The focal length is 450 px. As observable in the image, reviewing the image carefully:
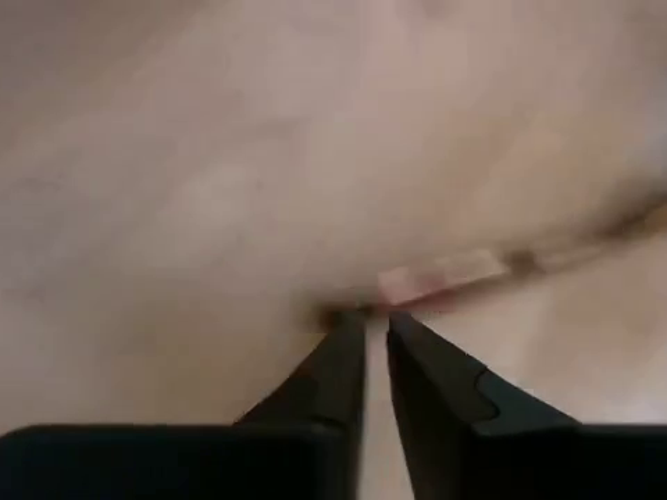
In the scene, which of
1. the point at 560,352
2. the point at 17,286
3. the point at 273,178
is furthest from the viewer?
the point at 560,352

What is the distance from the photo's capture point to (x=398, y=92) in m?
0.12

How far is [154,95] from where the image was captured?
0.10 metres

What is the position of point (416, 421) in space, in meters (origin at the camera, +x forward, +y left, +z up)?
(0.082, -0.015, -0.031)

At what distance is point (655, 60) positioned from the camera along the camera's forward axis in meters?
0.17

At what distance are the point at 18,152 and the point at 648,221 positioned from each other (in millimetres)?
183

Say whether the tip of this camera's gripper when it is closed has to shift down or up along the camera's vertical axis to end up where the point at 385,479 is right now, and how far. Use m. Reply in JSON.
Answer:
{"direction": "down", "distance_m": 0.035}

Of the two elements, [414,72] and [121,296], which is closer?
[121,296]

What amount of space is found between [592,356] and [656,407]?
3.2 centimetres

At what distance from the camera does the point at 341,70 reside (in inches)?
4.66

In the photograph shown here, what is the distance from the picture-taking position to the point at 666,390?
0.14 meters

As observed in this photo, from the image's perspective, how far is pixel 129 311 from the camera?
0.09 metres

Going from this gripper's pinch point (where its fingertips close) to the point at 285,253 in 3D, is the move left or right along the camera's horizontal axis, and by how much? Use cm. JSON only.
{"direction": "left", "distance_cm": 2.2}

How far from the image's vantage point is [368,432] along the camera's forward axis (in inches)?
4.24

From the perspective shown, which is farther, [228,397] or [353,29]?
[353,29]

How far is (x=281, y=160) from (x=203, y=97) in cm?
2.3

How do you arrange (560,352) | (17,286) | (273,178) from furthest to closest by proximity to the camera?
(560,352), (273,178), (17,286)

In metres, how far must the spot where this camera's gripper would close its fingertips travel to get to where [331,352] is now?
0.03

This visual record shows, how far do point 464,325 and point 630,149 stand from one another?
93 millimetres

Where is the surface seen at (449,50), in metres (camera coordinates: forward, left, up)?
(0.132, -0.034, 0.059)

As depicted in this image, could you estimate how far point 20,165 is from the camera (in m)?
0.09

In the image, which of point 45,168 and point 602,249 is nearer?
point 45,168

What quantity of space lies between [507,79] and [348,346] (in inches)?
4.07

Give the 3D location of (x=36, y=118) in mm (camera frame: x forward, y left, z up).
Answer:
(92, 61, 27)

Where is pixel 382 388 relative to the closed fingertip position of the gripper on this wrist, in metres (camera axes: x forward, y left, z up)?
(0.002, -0.001, -0.014)

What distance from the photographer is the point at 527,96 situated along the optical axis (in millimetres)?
140

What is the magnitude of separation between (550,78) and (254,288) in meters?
0.12
